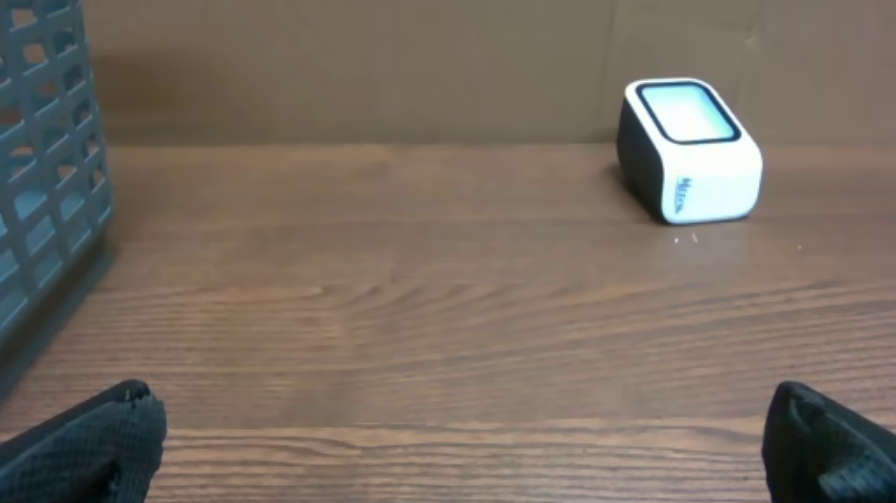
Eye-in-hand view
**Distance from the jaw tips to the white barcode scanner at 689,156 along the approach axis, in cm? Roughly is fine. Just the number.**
36

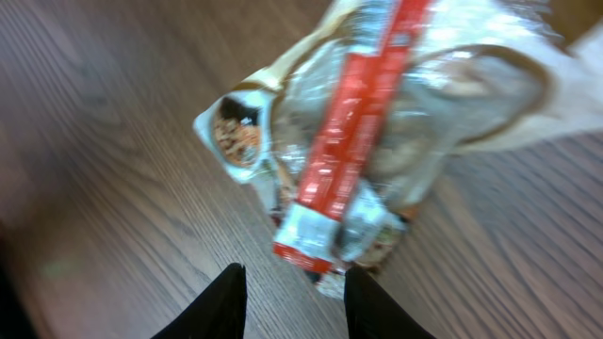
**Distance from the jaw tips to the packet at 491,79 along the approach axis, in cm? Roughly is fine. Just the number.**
8

